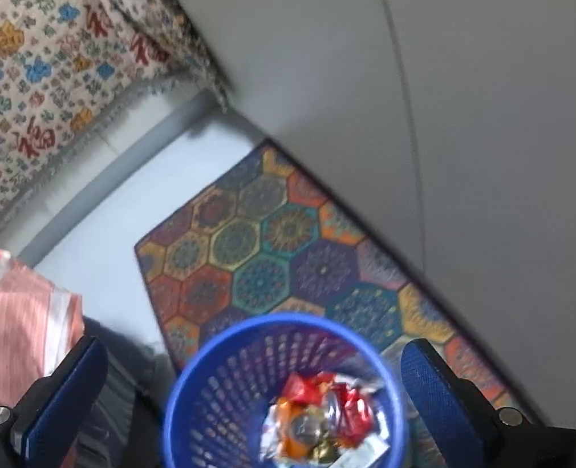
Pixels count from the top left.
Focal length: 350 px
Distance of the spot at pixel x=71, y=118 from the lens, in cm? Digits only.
81.7
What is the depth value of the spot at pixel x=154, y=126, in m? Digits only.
1.017
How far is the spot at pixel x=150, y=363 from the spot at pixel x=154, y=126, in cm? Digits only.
73.3
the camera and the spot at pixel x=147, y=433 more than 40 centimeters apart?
Yes.
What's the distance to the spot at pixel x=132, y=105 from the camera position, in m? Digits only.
0.926
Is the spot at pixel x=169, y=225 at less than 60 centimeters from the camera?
No.
